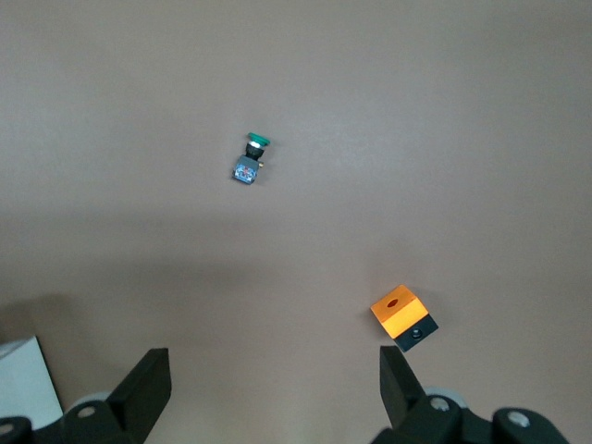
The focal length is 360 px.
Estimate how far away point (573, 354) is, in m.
0.680
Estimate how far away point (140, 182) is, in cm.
59.7
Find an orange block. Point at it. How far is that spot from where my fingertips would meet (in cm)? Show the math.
Where the fingertips would meet: at (274, 353), depth: about 16.4 cm
Orange block: at (400, 310), depth: about 57.1 cm
Ahead = object depth - fingertip depth = 57.1 - 16.4 = 40.7 cm
Right of the fingertips: about 17.4 cm
Down from the fingertips: about 7.9 cm
Straight-line distance = sqrt(ahead^2 + right^2 + down^2) = sqrt(40.7^2 + 17.4^2 + 7.9^2) = 45.0 cm
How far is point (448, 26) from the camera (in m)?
0.584
